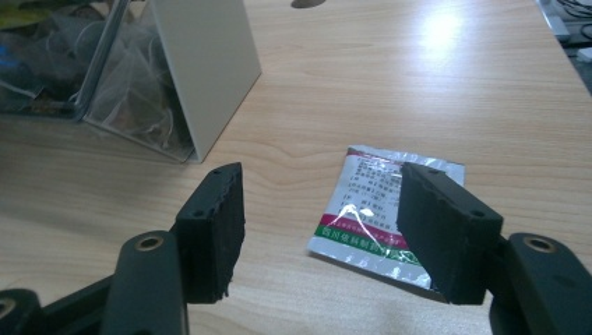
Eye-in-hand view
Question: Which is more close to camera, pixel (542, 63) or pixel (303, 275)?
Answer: pixel (303, 275)

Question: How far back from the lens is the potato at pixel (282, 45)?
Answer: I can't see the potato here.

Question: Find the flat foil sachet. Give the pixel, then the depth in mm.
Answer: (380, 210), 165 mm

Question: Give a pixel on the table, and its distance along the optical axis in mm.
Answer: (419, 84), 245 mm

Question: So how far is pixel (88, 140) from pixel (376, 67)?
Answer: 267 mm

